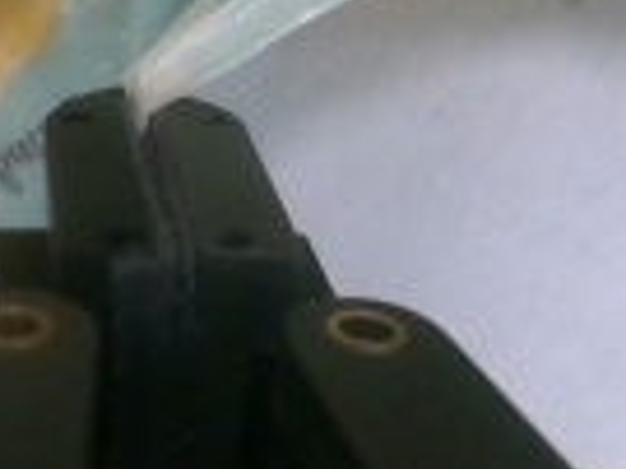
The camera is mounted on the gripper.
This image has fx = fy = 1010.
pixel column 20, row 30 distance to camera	11.8 centimetres
